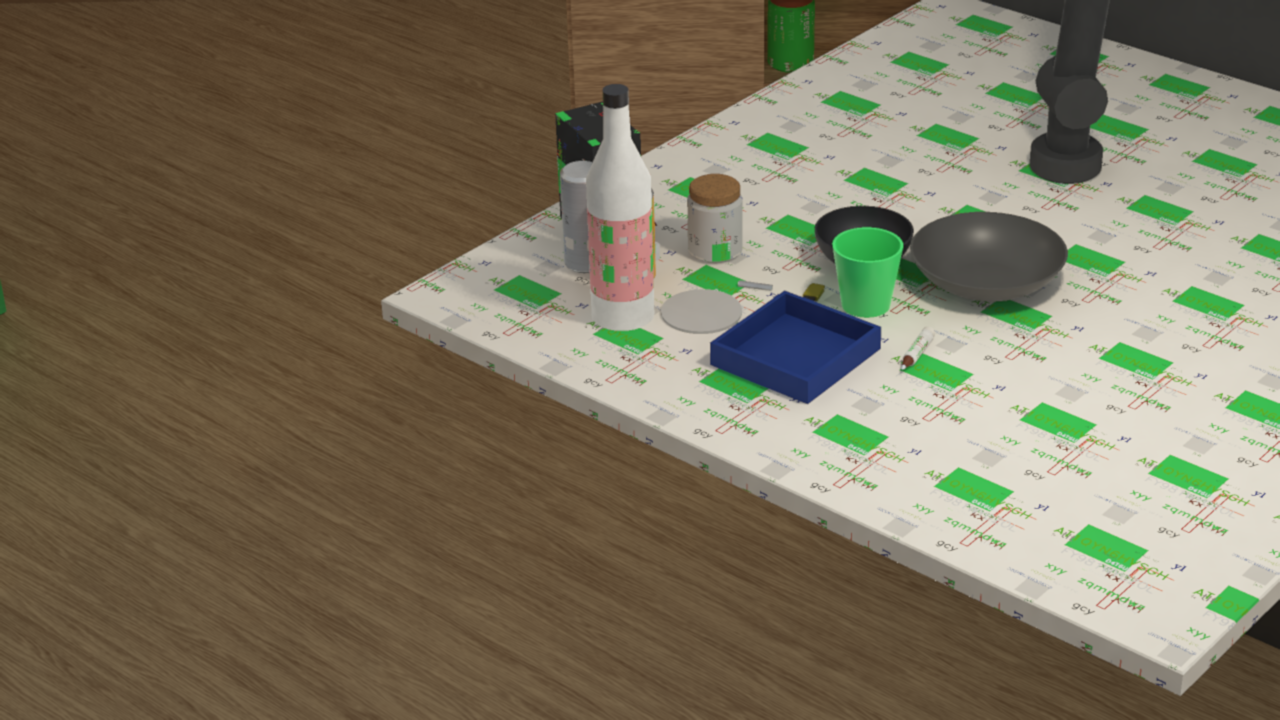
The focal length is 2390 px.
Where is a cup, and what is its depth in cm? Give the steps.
Pixel: (867, 270)
Opposite edges: (868, 228), (868, 317)
Size in pixels = 317 - 228 = 89 px
Physical size ≈ 11.1 cm
Distance from the camera = focal length * physical size / size in pixels = 2390 * 11.1 / 89 = 298.1 cm
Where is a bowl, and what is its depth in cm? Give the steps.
Pixel: (988, 255)
Opposite edges: (912, 256), (1067, 256)
Size in pixels = 1067 - 912 = 155 px
Physical size ≈ 18.8 cm
Distance from the camera = focal length * physical size / size in pixels = 2390 * 18.8 / 155 = 289.9 cm
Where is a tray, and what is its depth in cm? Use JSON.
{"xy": [795, 346], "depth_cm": 282.1}
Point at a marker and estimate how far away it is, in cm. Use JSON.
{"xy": [918, 346], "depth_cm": 279.2}
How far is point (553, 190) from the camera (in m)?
5.150
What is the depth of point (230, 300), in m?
4.793
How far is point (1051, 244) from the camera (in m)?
2.948
